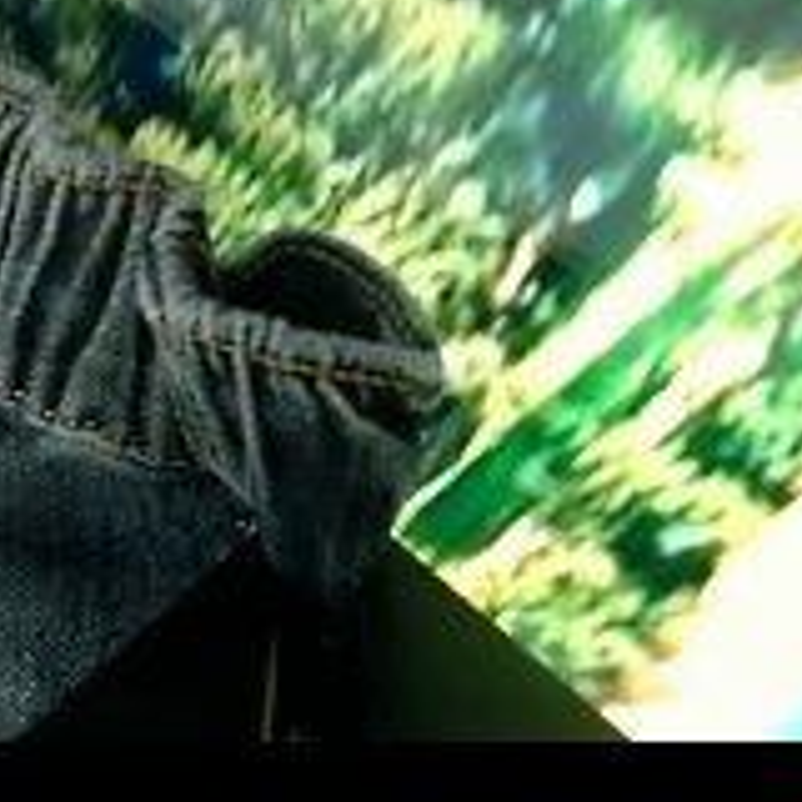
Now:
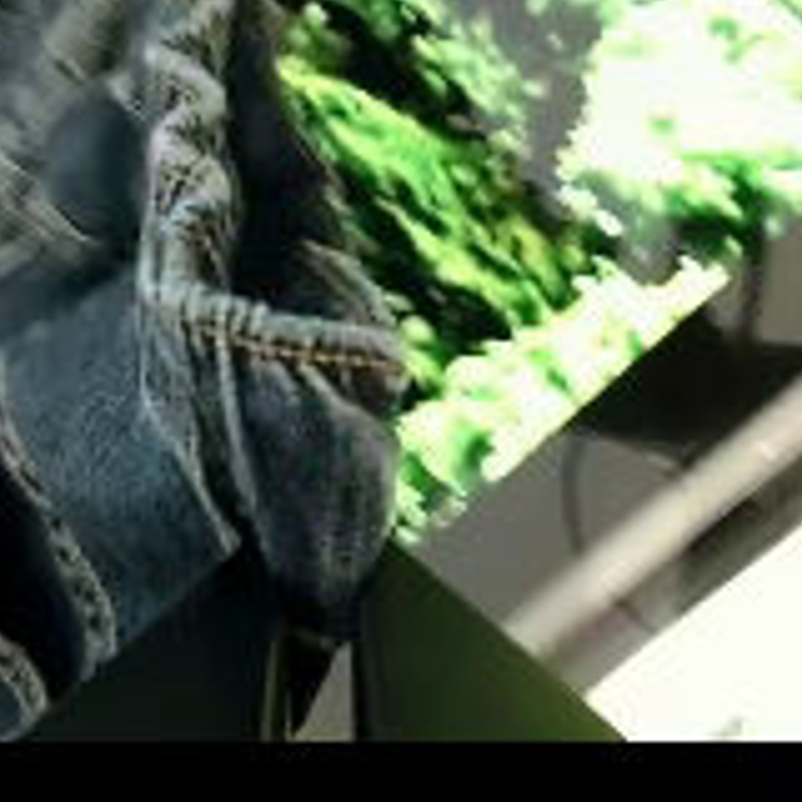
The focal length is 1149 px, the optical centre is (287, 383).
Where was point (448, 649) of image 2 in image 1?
on the gripper
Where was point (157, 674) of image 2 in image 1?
on the gripper
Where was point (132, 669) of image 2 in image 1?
on the gripper
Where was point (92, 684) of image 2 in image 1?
on the gripper
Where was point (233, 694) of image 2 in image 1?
on the gripper
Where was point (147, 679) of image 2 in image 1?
on the gripper
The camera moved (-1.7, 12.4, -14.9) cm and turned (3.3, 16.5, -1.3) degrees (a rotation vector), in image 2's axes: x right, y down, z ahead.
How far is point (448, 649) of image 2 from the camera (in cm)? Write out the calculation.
Match in image 1: it moves with the camera, so can't triangulate
Estimated depth: about 14.1 cm
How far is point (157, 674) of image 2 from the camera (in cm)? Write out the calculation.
Match in image 1: it moves with the camera, so can't triangulate
Estimated depth: about 13.3 cm
